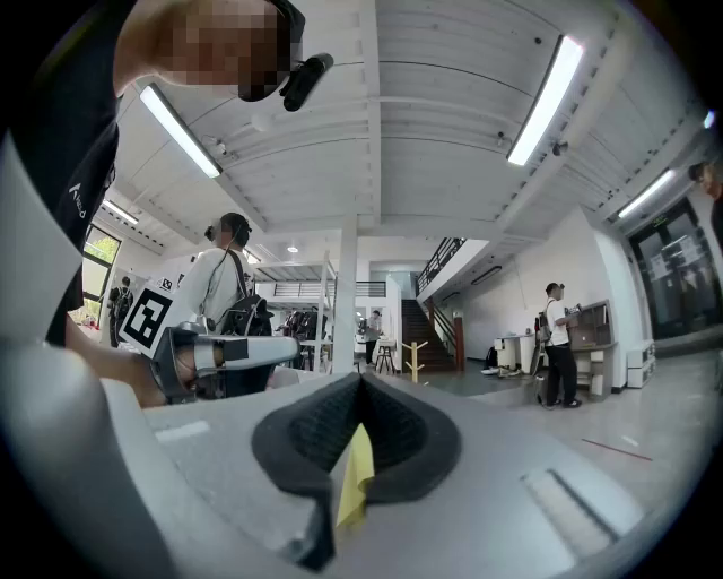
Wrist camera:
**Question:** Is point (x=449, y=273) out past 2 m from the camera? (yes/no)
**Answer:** yes

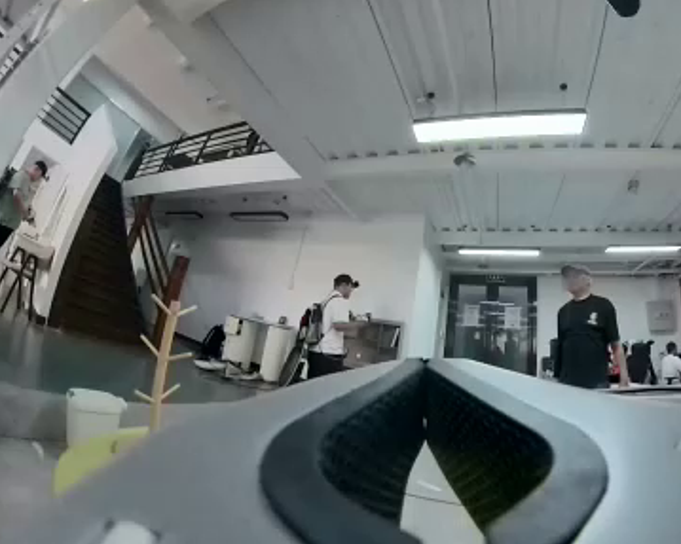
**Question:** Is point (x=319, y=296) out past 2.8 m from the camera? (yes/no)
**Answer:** yes

